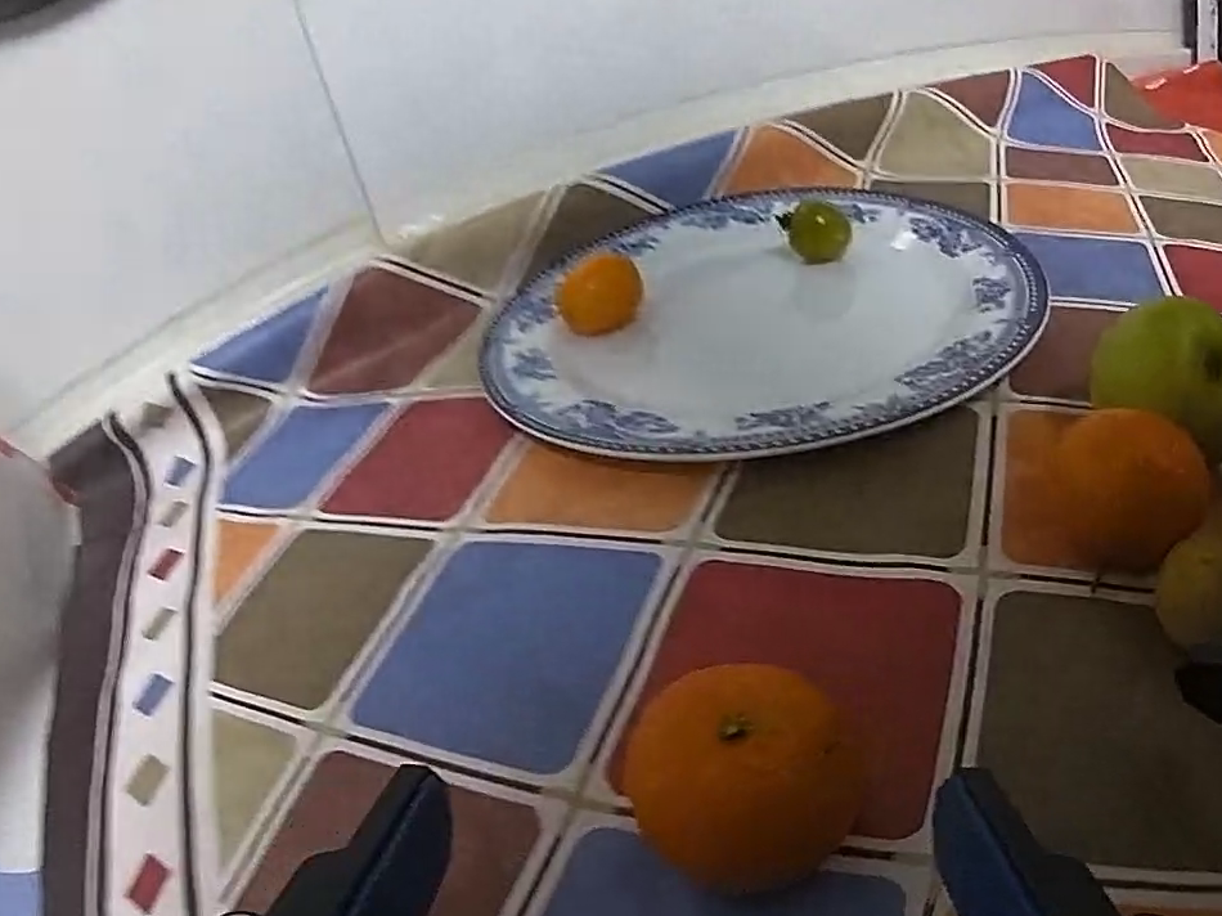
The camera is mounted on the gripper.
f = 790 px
**Question:** Assuming x increases rightward, does the green apple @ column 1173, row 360 have a smaller x-coordinate than the image's centre pixel?
(A) yes
(B) no
**Answer:** B

**Question:** If the orange @ column 745, row 767 is handed over to where the green apple sits, which way does it travel in the image, left or right?
(A) right
(B) left
**Answer:** A

**Question:** If pixel size alone were used to judge real size, would that method underestimate or overestimate the green tomato-like fruit @ column 816, row 228 relative to the orange @ column 745, row 767?
(A) overestimate
(B) underestimate
**Answer:** B

**Question:** If the camera focused exactly on the green tomato-like fruit @ column 816, row 228, would the green apple be blurred because it lies in front of the focus or behind the focus?
(A) in front of the focus
(B) behind the focus
**Answer:** A

